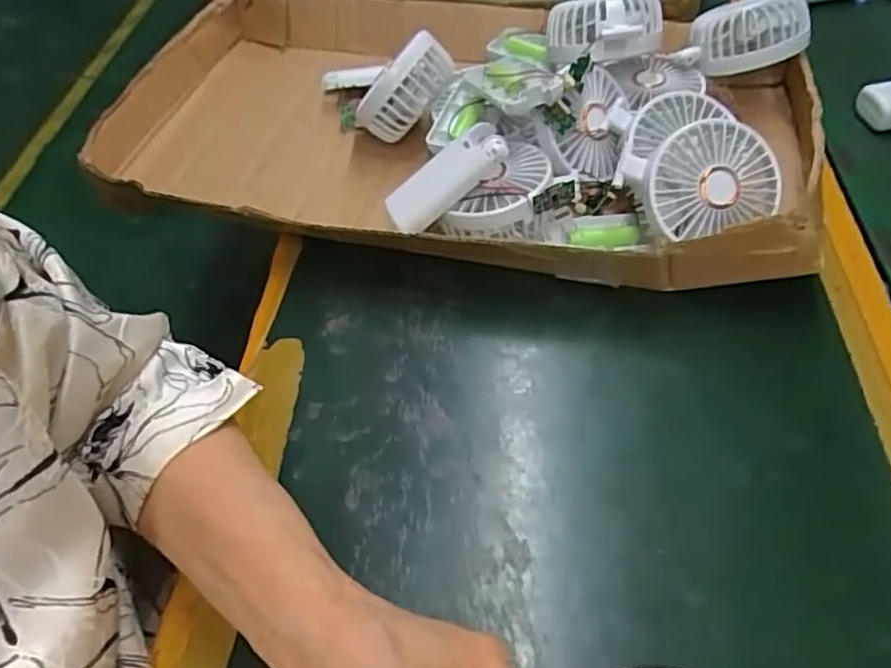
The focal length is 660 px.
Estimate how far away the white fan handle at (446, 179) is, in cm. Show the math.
Endpoints: (391, 224), (500, 135)
True size ≈ 9.5 cm
Size in pixels = √((500 − 391)² + (224 − 135)²) = 141 px
Depth = focal length × true size ÷ size in pixels = 660 × 9.5 ÷ 141 = 44.5 cm
